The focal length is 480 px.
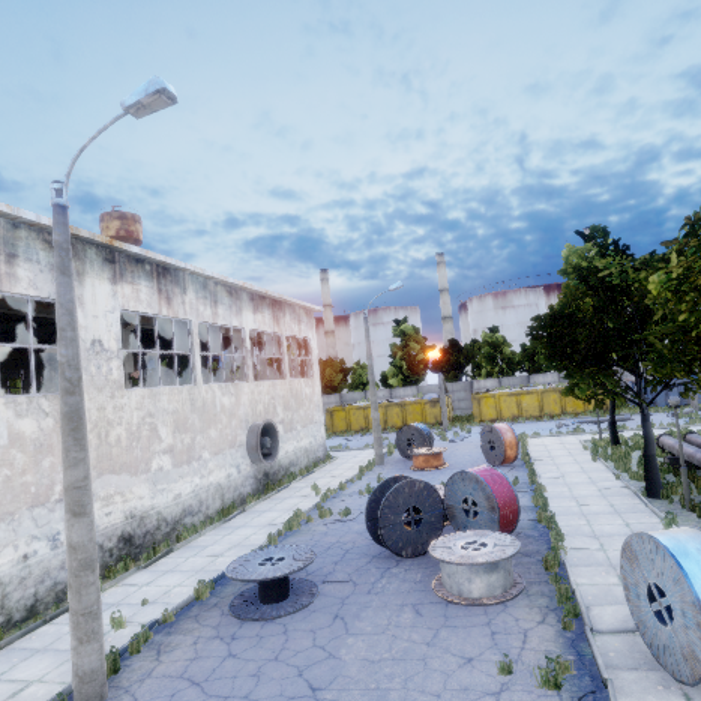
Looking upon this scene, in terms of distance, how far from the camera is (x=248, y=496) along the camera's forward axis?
21.6 metres

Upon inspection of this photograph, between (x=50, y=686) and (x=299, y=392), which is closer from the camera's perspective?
(x=50, y=686)

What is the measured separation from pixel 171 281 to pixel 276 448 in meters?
9.63

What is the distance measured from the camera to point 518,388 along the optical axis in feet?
147

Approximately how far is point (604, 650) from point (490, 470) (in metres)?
5.89

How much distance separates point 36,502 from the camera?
12766 mm

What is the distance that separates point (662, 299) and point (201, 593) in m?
11.9

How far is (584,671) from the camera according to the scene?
7.17m

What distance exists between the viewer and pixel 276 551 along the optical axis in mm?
12212

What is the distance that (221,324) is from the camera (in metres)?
21.9

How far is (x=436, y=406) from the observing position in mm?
43410

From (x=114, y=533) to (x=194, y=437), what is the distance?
4.69m

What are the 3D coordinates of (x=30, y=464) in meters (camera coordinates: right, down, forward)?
(-7.96, 2.89, 12.73)

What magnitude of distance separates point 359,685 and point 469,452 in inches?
849

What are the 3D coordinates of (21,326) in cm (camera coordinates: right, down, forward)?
(-1875, -133, 2921)

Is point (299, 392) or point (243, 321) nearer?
point (243, 321)

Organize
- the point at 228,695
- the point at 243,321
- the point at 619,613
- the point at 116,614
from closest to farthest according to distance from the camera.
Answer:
1. the point at 228,695
2. the point at 619,613
3. the point at 116,614
4. the point at 243,321

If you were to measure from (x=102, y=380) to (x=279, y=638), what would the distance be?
373 inches

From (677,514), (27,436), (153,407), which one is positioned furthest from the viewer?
(153,407)

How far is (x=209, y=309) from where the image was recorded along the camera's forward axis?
20.9 metres

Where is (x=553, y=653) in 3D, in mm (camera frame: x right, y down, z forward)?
(3448, 5149, 7882)

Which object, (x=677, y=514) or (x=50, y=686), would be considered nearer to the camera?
(x=50, y=686)

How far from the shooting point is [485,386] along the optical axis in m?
49.1
